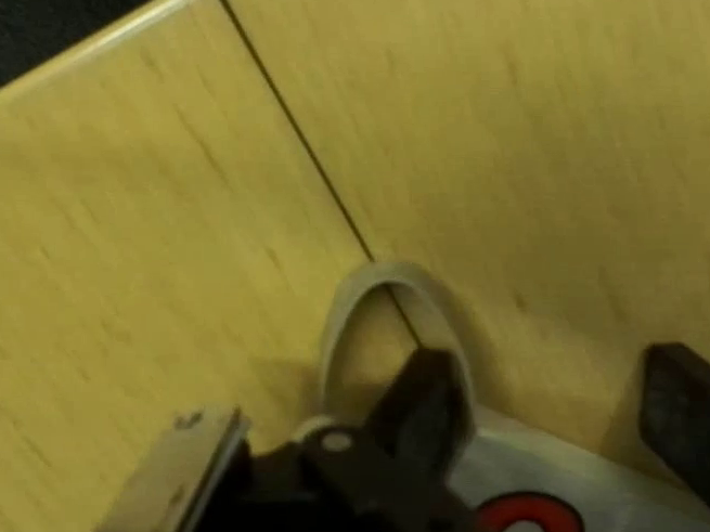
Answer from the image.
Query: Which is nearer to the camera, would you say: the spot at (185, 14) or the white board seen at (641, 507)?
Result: the spot at (185, 14)
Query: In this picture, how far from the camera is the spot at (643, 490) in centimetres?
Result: about 16.5 centimetres
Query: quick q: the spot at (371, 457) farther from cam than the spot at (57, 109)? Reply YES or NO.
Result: NO
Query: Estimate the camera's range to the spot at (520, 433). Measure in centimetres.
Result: about 16.2 centimetres
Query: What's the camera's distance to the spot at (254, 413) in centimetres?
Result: about 16.4 centimetres
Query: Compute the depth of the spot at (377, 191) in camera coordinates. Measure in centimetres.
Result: about 14.6 centimetres
